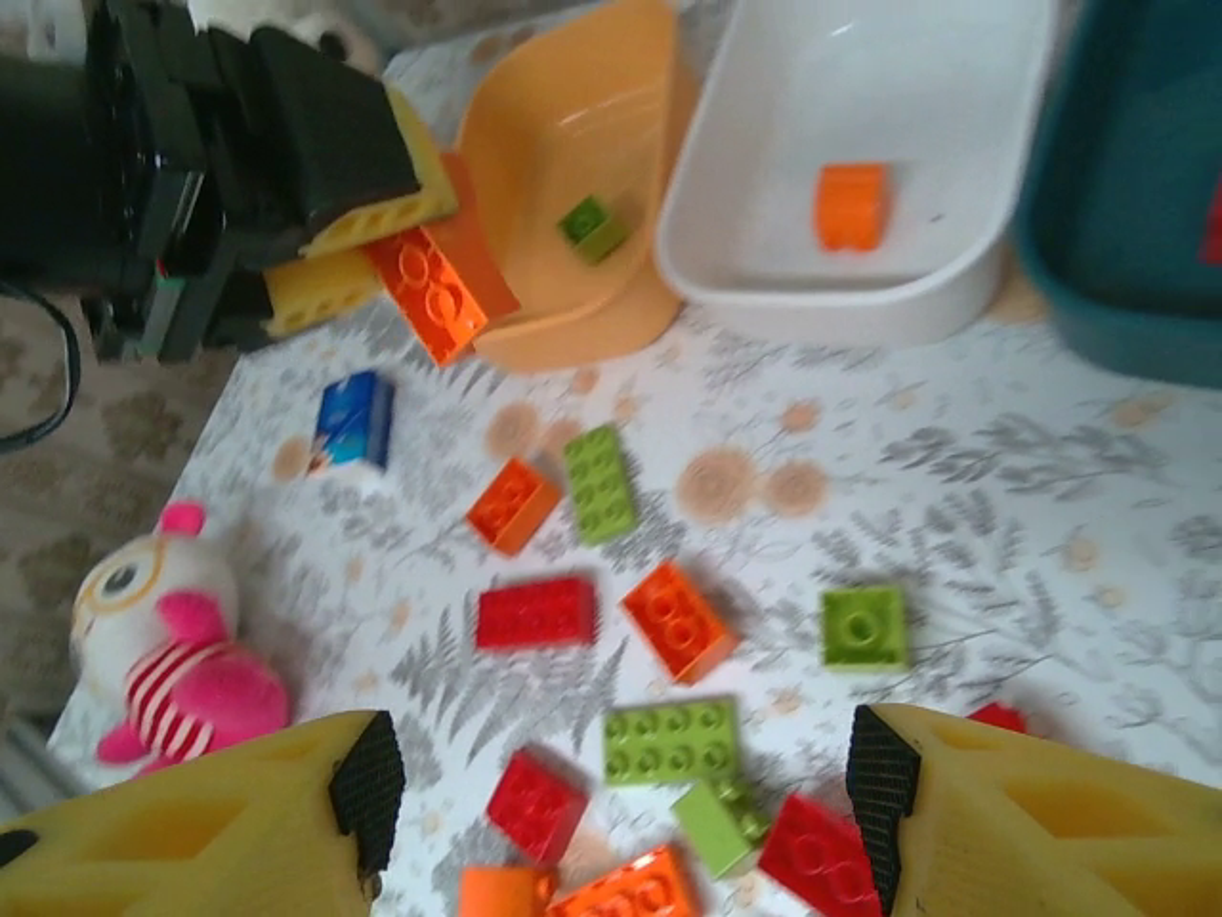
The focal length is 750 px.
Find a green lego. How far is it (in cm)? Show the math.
Pixel: (669, 744)
Edge pixels: (666, 706), (674, 782)
Span in pixels = sqrt((674 - 666)**2 + (782 - 706)**2) = 76 px
Physical span ~ 3.2 cm
Distance = focal length * physical span / span in pixels = 750 * 3.2 / 76 = 31.6 cm
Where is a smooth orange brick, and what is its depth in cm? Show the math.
Pixel: (680, 625)
Edge pixels: (641, 583), (713, 668)
Span in pixels = sqrt((713 - 641)**2 + (668 - 583)**2) = 111 px
Physical span ~ 5.1 cm
Distance = focal length * physical span / span in pixels = 750 * 5.1 / 111 = 34.5 cm
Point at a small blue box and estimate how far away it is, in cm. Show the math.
Pixel: (354, 415)
Edge pixels: (318, 420), (389, 427)
Span in pixels = sqrt((389 - 318)**2 + (427 - 420)**2) = 71 px
Physical span ~ 5.1 cm
Distance = focal length * physical span / span in pixels = 750 * 5.1 / 71 = 53.9 cm
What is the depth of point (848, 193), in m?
0.369
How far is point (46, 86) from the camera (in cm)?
16.4
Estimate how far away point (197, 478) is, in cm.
62.9
